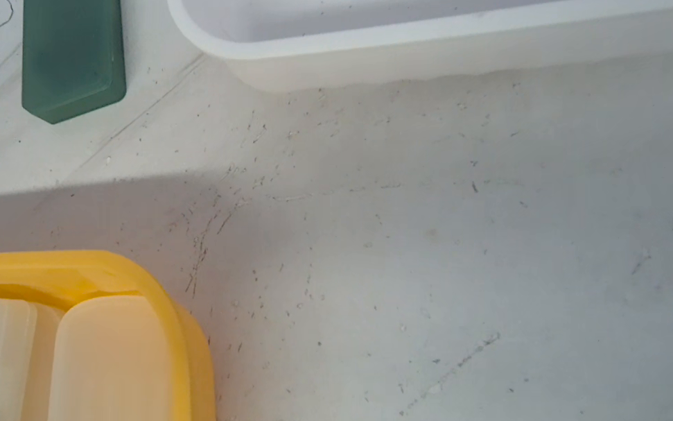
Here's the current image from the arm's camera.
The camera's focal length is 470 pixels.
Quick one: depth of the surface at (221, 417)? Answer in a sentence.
In this image, the depth of the surface at (221, 417) is roughly 0.236 meters.
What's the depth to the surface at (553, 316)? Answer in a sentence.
Measured from the camera, the surface at (553, 316) is 0.237 meters away.
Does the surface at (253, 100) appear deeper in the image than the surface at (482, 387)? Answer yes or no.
yes
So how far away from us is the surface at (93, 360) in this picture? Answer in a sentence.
The depth of the surface at (93, 360) is 0.216 meters.
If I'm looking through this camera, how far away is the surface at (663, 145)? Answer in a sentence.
The surface at (663, 145) appears at a camera distance of 0.250 meters.
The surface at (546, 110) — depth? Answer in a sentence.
The depth of the surface at (546, 110) is 0.258 meters.
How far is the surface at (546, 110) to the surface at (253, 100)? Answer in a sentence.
The distance from the surface at (546, 110) to the surface at (253, 100) is 0.146 meters.
